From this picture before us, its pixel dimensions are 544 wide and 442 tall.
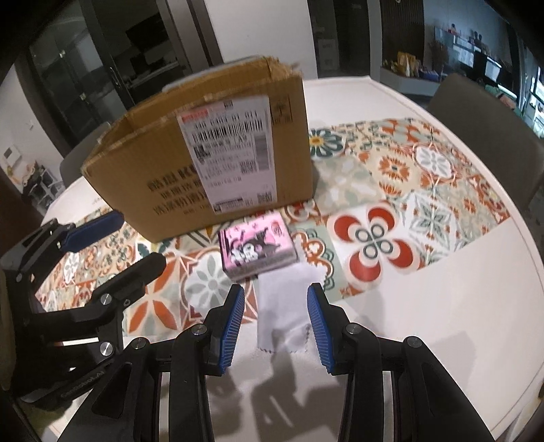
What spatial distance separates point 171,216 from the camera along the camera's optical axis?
0.219m

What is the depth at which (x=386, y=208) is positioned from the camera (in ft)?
0.735

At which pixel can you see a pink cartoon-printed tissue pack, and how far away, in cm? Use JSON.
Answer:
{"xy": [258, 250], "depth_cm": 19.1}

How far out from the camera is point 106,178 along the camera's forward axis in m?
0.152

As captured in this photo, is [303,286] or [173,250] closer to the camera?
[303,286]

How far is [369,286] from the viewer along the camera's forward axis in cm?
18.3

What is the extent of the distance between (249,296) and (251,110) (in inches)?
6.60

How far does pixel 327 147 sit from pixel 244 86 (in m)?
0.206

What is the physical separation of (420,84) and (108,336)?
8.612ft

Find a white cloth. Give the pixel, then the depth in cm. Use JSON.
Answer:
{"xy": [284, 316], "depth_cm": 18.3}

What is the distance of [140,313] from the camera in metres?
0.206

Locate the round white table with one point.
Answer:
(459, 306)

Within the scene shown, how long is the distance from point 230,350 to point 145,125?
0.316 meters

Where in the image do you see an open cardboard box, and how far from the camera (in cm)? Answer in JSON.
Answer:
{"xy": [218, 150], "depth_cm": 16.5}

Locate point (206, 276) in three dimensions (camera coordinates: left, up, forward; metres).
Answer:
(0.075, -0.047, 0.219)

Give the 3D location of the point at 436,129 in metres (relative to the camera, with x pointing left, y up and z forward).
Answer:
(-0.335, 0.217, 0.298)

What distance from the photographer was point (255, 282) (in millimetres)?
206

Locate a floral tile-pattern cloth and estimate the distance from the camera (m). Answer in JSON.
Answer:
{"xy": [425, 190], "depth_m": 0.227}

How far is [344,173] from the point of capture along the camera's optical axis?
0.264 meters

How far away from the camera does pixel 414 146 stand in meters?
0.276

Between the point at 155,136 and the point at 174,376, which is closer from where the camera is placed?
the point at 174,376
